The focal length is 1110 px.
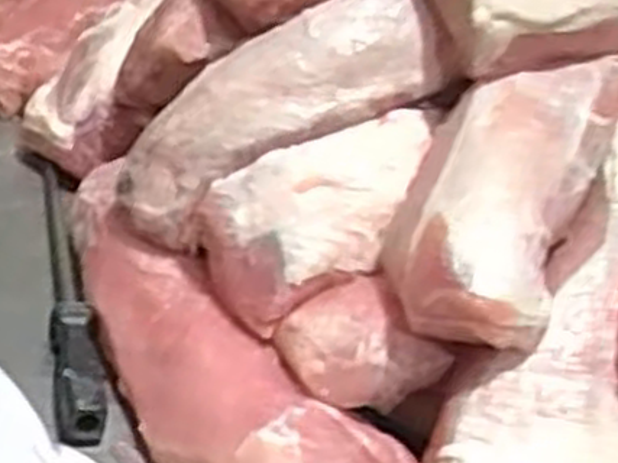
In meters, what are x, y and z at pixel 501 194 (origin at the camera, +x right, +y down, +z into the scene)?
(0.127, -0.025, 0.737)

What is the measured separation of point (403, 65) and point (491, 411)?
0.281 metres

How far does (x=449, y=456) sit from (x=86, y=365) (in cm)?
27.4

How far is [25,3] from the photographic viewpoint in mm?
1245

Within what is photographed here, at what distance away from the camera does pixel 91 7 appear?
3.834ft

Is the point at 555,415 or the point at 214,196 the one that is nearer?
the point at 555,415

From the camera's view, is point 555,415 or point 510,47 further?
point 510,47

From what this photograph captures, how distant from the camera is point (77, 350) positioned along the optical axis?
0.801m

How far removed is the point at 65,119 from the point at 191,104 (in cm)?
24.4

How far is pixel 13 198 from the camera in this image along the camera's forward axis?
0.995 m

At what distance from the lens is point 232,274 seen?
0.779 m

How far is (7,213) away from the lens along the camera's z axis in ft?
3.238

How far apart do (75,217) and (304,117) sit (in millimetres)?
230

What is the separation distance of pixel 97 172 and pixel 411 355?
1.168 ft

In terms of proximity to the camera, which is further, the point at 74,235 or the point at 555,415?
the point at 74,235

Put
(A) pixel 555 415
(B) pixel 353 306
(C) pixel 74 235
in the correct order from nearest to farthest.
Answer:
(A) pixel 555 415 → (B) pixel 353 306 → (C) pixel 74 235

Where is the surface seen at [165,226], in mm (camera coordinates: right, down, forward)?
(-106, -4, 822)

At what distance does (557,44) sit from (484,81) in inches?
2.44

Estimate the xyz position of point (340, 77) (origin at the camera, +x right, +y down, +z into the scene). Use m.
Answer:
(0.023, -0.113, 0.814)

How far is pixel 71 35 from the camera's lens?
3.689 ft

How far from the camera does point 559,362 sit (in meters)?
0.700

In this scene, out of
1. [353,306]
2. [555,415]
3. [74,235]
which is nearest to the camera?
[555,415]

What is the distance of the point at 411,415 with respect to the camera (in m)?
0.792
